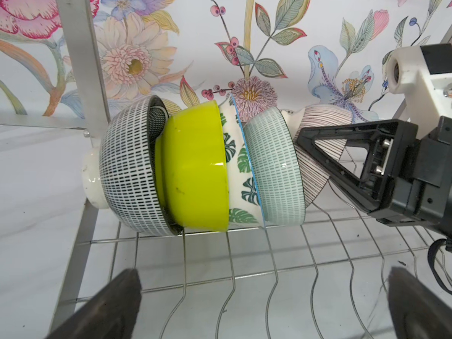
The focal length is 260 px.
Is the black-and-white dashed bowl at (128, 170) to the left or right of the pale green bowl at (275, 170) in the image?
Left.
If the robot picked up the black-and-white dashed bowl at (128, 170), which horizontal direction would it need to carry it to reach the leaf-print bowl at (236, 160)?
Right.
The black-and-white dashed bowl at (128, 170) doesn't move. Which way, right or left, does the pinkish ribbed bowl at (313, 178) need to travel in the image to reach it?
Left.
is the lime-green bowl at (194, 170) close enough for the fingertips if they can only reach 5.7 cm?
No.
